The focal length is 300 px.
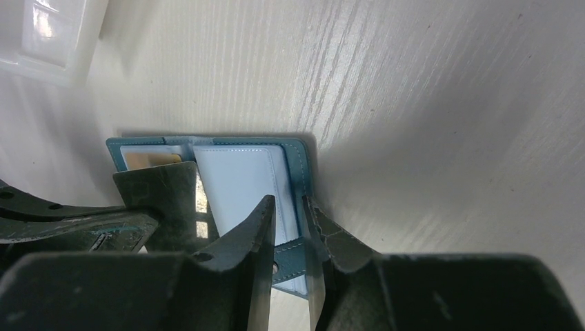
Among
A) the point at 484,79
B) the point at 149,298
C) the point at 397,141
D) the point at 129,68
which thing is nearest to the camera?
the point at 149,298

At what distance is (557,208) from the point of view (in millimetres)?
108

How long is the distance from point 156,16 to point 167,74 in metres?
0.030

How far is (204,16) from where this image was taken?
146 millimetres

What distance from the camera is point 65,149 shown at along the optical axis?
27.1cm

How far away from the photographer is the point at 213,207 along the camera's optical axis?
0.619 feet

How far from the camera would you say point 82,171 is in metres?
0.273

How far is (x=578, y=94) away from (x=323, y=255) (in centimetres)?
9.6

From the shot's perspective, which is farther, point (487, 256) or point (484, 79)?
point (484, 79)

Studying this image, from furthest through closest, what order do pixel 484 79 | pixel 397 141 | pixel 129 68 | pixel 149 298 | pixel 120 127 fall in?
pixel 120 127, pixel 129 68, pixel 397 141, pixel 484 79, pixel 149 298

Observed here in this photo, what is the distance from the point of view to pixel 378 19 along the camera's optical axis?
0.364ft

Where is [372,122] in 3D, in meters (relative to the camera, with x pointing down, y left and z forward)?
(-0.019, -0.035, 0.128)

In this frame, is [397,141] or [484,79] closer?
[484,79]

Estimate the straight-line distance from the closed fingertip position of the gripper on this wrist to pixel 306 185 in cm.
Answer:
1.2

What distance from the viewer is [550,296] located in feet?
0.102

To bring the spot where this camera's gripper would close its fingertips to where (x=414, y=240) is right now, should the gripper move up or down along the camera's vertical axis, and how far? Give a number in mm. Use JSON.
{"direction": "down", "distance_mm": 18}

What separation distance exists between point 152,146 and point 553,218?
0.211 meters

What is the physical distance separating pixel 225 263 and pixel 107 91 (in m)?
0.194

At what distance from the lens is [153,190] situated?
0.193 meters

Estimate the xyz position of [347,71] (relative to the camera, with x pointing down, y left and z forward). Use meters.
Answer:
(-0.040, -0.023, 0.124)

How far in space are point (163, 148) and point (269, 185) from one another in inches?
3.15

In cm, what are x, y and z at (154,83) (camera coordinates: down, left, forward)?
(-5.1, 8.4, 18.1)

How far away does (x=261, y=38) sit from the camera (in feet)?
0.447

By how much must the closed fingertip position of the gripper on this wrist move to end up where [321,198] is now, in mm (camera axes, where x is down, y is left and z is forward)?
(0, -17, 7)

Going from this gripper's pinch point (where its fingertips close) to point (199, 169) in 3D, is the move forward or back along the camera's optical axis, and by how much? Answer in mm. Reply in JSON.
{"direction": "forward", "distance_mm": 32}

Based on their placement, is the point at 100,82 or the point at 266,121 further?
the point at 100,82
